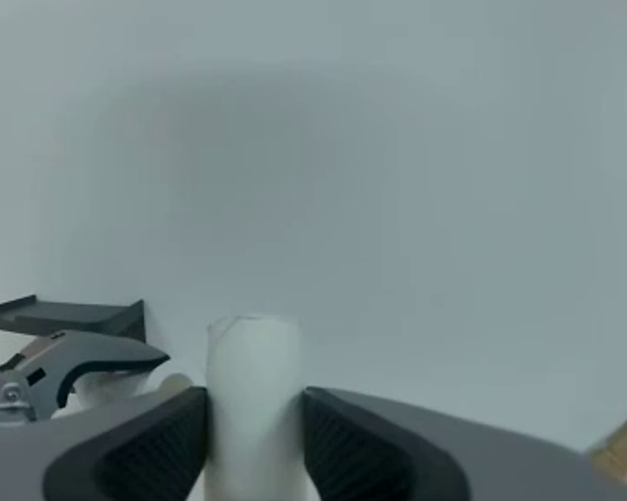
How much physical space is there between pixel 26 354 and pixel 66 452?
140mm

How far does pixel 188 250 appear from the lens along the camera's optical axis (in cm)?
28.6

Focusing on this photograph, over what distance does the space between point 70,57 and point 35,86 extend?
6.7cm

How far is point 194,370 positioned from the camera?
20.4 cm

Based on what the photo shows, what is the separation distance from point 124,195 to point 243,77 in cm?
19.8

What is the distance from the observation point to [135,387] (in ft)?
0.524

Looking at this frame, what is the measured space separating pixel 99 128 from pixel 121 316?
23.0cm

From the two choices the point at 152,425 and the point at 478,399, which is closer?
the point at 152,425

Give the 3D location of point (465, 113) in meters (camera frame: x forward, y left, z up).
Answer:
(0.342, -0.213, 0.182)

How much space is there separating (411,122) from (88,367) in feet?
1.314

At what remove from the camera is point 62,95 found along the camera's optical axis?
0.238 metres

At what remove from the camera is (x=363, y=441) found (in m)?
0.075

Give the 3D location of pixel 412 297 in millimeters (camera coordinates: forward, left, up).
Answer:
(340, -124, -58)

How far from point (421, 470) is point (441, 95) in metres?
0.405

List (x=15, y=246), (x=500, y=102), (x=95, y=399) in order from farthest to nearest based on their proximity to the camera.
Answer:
1. (x=500, y=102)
2. (x=15, y=246)
3. (x=95, y=399)

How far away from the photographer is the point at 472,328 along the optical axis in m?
0.364

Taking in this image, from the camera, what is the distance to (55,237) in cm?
25.1

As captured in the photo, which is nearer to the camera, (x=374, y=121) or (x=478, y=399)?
(x=374, y=121)

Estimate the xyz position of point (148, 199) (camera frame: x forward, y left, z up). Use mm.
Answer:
(273, 185, 59)

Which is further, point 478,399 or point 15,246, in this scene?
point 478,399

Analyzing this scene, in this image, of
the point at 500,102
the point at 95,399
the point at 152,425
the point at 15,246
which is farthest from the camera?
the point at 500,102

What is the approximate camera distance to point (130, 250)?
273mm

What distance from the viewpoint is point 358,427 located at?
0.255 feet
